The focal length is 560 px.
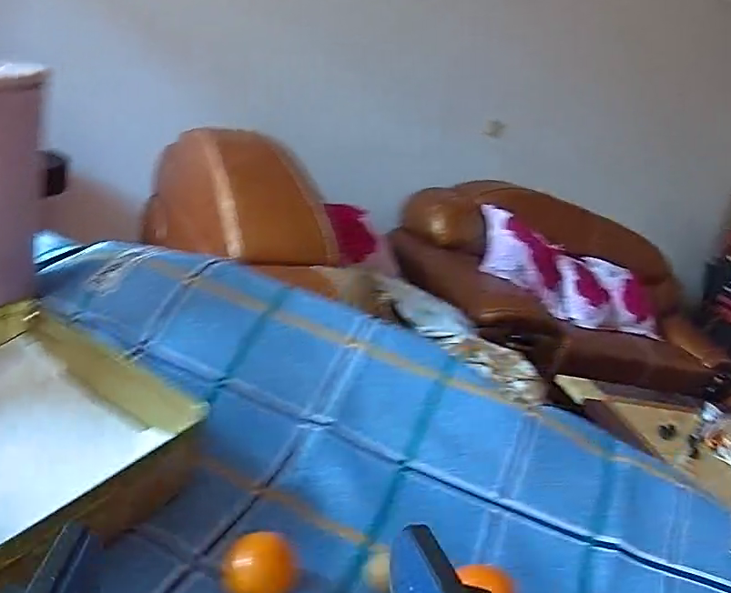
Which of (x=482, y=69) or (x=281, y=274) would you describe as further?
(x=482, y=69)

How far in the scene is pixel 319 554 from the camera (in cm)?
30.7

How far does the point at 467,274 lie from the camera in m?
2.35

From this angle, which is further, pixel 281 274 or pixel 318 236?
pixel 318 236

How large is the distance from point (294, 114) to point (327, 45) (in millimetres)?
371

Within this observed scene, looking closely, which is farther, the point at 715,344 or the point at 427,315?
the point at 715,344

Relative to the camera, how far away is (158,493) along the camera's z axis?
0.946 ft

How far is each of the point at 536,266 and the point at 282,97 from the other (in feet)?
4.47

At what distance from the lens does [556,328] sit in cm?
229.8

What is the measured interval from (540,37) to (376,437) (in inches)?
117.81

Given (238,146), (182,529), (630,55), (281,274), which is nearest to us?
(182,529)

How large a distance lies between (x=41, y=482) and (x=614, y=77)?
356.6cm

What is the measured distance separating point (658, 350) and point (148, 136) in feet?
8.97

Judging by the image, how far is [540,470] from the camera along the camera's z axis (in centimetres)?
39.3

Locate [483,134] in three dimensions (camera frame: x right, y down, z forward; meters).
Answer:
(0.654, -0.872, 2.870)

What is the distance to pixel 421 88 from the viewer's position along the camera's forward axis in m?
2.67

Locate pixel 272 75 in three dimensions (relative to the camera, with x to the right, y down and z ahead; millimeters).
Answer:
(-377, -1027, 2405)

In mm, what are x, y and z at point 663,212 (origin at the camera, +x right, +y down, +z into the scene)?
(2105, -654, 3501)

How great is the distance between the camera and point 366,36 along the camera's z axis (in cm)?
247.3

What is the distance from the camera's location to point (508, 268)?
2.43 m

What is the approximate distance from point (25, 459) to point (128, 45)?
2.34 metres

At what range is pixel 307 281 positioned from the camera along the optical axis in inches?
49.09

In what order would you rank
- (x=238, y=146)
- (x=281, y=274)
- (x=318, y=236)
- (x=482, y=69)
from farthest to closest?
1. (x=482, y=69)
2. (x=238, y=146)
3. (x=318, y=236)
4. (x=281, y=274)
